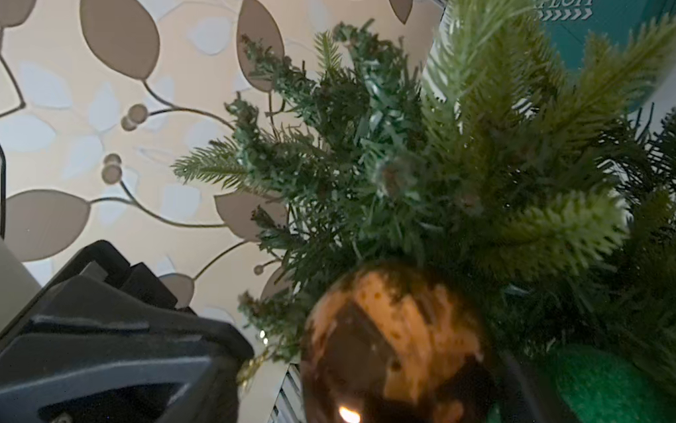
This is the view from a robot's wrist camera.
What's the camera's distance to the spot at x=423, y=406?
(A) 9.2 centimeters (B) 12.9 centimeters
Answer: A
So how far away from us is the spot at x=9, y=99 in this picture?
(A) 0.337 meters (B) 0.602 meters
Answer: B
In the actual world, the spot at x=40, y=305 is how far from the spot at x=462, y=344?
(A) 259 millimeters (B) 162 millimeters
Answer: B
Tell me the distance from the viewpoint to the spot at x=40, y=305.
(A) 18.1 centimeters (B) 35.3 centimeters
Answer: A
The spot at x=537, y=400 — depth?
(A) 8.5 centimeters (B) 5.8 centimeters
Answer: A
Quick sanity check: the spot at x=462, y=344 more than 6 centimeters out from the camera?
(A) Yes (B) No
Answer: A
